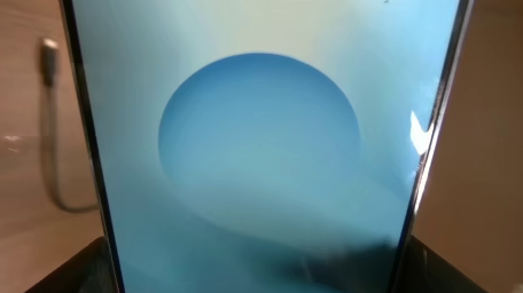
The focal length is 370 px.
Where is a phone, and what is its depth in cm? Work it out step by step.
Position in the image: (267, 26)
Edges: (84, 122), (439, 122)
Span in pixels = 439 - 84 = 355 px
Actual span ~ 7.1 cm
Distance from the camera = focal length * actual span / span in pixels = 370 * 7.1 / 355 = 7.4 cm
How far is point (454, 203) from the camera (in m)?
0.903
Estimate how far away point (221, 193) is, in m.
0.081
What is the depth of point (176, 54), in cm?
7.0
